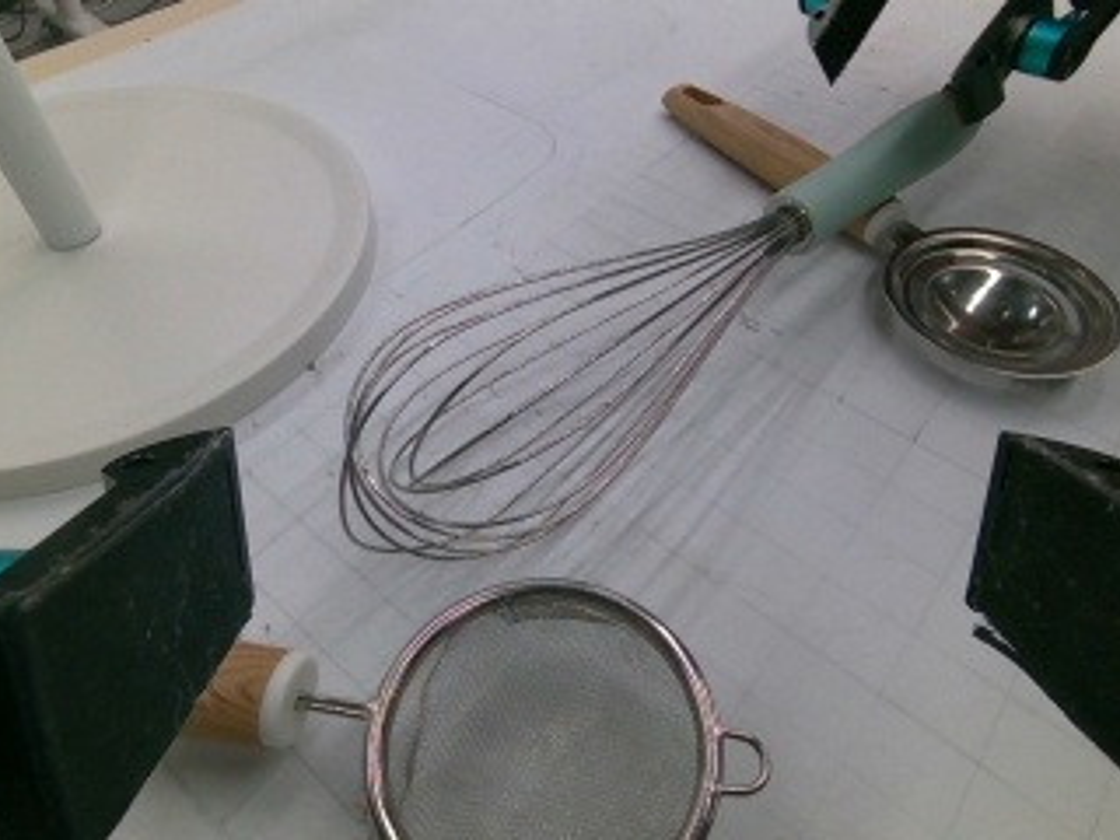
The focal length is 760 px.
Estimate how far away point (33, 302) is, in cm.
24.6
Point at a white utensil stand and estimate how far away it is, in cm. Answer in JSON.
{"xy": [8, 351], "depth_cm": 23.2}
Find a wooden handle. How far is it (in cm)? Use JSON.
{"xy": [761, 148], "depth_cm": 30.0}
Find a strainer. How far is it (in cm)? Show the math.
Location: (551, 736)
Opposite edges: (288, 710), (712, 710)
Size in the image = 712 - 288 = 424 px
Real size ≈ 8.7 cm
Depth = focal length × real size / size in the image = 760 × 8.7 / 424 = 15.6 cm
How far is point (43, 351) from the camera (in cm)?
23.2
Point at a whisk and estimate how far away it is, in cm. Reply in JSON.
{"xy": [519, 390], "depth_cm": 23.8}
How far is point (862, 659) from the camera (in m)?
0.185
